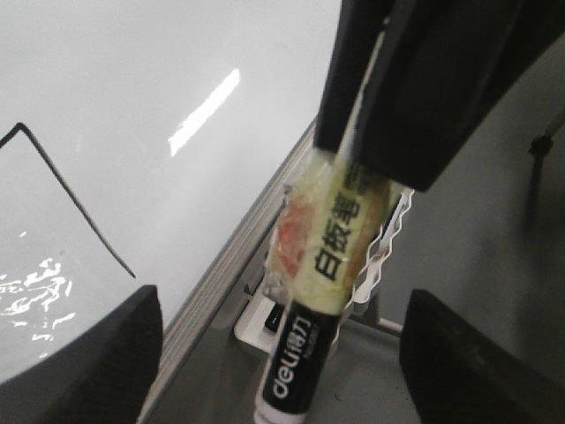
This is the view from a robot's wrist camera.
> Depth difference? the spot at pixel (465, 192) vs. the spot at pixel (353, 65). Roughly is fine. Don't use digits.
One thousand three hundred sixty-six millimetres.
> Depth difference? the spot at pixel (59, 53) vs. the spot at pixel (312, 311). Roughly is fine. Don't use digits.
One hundred twenty-one millimetres.
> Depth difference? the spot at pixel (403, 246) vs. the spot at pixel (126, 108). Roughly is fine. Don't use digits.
One thousand one hundred ten millimetres.
